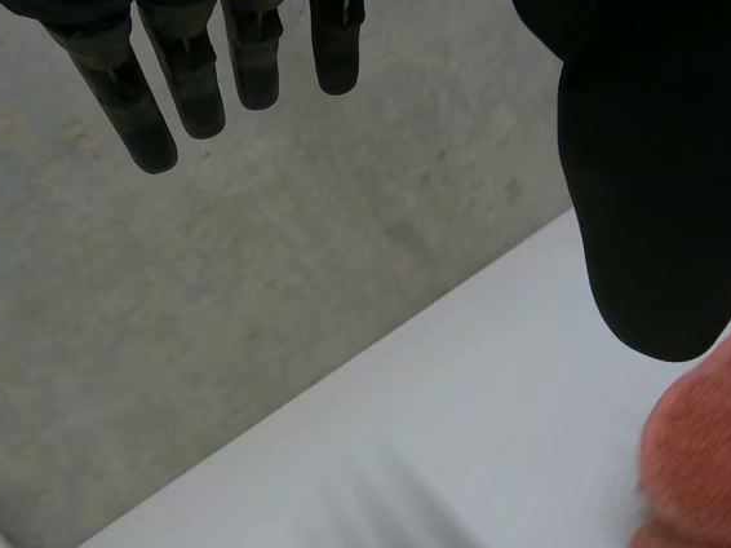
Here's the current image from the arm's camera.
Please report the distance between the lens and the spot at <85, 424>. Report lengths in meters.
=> roughly 0.587 m
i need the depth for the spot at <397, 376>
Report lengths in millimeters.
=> roughly 544 mm
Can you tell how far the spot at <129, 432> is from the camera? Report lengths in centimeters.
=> roughly 60.1 cm
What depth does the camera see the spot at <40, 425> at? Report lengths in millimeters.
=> roughly 572 mm
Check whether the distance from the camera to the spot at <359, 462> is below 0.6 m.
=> yes
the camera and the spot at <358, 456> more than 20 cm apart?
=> yes
